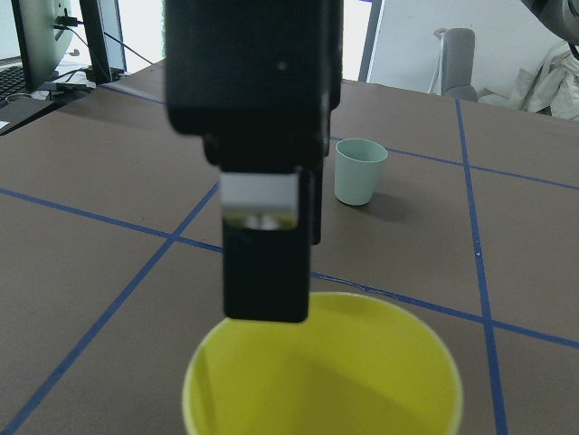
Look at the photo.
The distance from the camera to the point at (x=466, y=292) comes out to 0.520 m.
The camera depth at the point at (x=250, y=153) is 0.089 m.
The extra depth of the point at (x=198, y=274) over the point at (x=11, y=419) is 0.157 m.
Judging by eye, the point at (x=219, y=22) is 0.074 m from the camera.
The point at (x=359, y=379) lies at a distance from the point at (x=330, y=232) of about 0.446 m.
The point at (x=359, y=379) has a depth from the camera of 0.148 m.
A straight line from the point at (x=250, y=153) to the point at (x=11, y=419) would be 0.383 m long.
